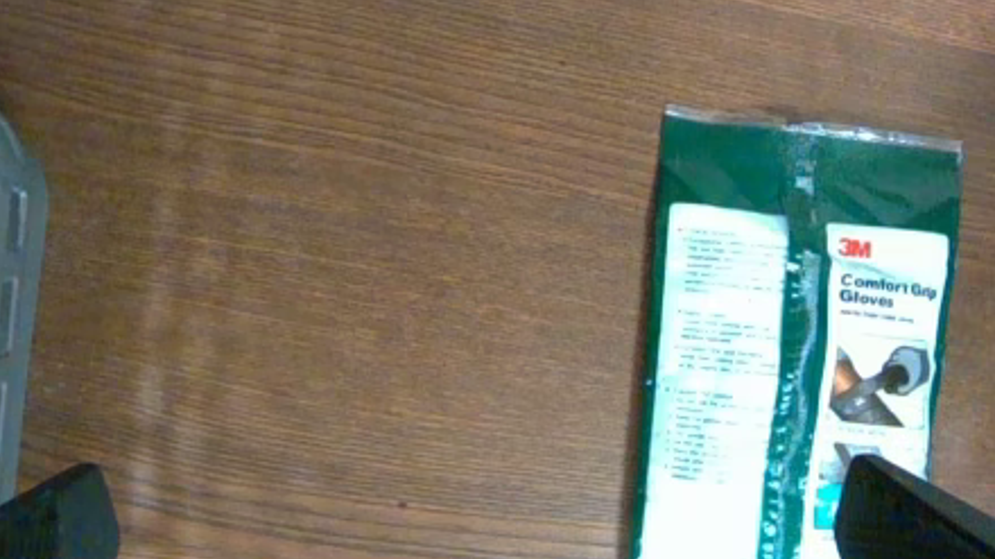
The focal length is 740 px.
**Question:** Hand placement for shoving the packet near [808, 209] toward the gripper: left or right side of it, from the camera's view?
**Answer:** right

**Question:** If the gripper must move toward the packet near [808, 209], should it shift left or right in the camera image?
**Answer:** right

